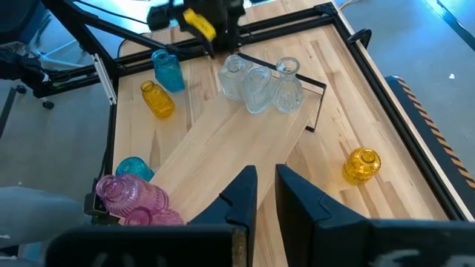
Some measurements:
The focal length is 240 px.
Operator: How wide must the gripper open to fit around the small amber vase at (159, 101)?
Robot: approx. 6 cm
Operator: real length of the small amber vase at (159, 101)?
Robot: approx. 11 cm
